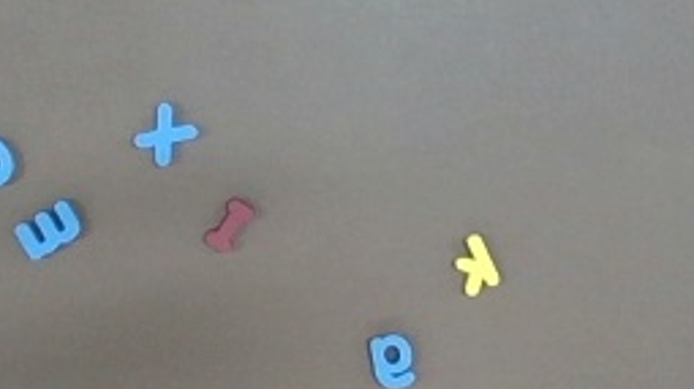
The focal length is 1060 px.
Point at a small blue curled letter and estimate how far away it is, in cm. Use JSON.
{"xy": [55, 227], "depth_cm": 63.4}
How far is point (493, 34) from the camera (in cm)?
63.7
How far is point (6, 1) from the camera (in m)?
0.635
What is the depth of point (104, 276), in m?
0.640
